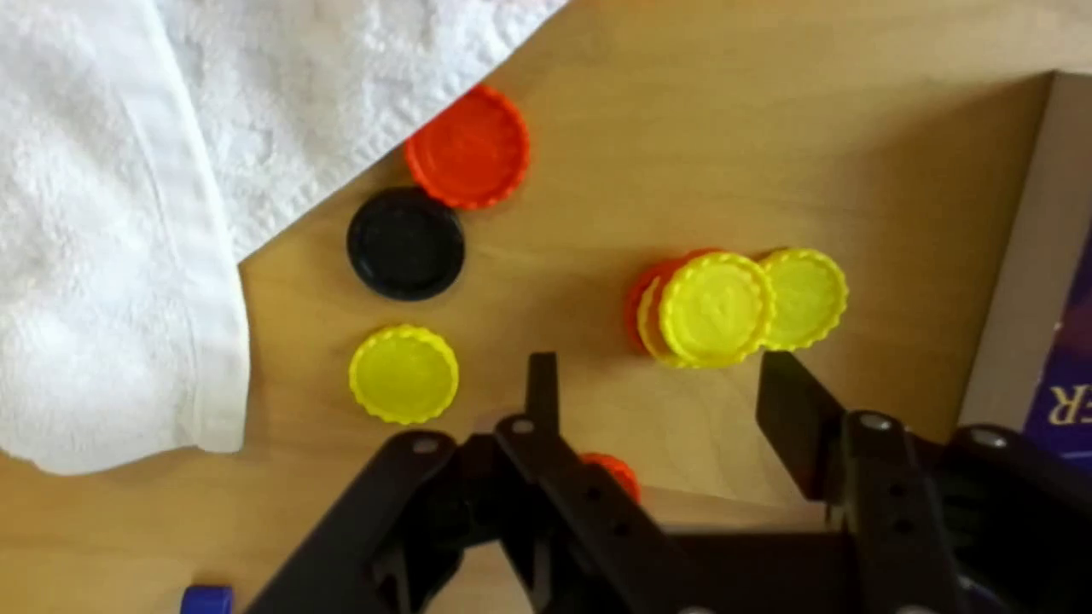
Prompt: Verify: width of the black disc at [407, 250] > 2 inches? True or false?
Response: false

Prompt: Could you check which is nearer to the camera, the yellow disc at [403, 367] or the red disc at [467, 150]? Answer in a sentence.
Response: Of the red disc at [467, 150] and the yellow disc at [403, 367], the one nearer the lens is the red disc.

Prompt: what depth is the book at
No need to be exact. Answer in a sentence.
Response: In this image, the depth of the book is roughly 7 inches.

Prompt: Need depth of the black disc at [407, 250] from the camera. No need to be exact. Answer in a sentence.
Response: The photo places the black disc at [407, 250] at a depth of 7 inches.

